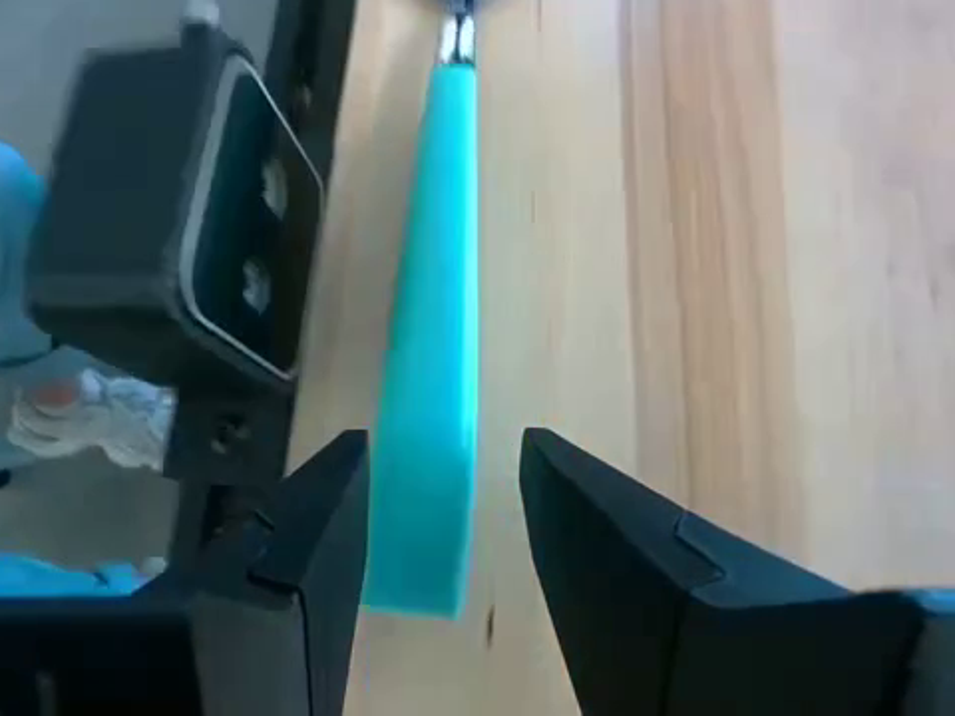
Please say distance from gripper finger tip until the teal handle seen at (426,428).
0.4 in

